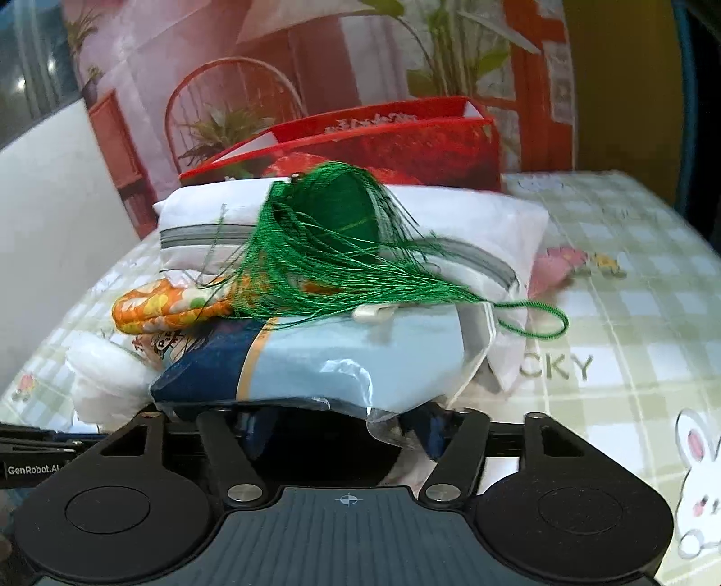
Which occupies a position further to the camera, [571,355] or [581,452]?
[571,355]

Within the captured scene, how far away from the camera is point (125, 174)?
858 millimetres

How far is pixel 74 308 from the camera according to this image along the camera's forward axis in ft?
1.572

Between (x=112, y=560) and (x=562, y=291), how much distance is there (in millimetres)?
309

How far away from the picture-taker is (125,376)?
0.194 metres

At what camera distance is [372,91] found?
21.05 inches

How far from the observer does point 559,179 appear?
1.402ft

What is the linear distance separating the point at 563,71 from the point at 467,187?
0.440 meters

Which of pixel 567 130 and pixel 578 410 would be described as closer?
pixel 578 410

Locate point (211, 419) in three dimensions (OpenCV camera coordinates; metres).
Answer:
(-0.038, 0.030, 0.088)

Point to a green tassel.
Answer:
(334, 253)

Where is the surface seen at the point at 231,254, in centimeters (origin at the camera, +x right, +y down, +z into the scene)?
(-6.7, -3.6, 19.4)

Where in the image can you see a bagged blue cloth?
(343, 361)

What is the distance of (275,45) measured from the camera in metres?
0.509

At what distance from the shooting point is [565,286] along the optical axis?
246 millimetres

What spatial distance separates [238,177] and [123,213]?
105.7 cm

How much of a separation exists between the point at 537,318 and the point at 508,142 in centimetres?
45.0

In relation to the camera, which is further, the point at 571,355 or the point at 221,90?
the point at 221,90

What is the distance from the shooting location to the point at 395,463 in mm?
165
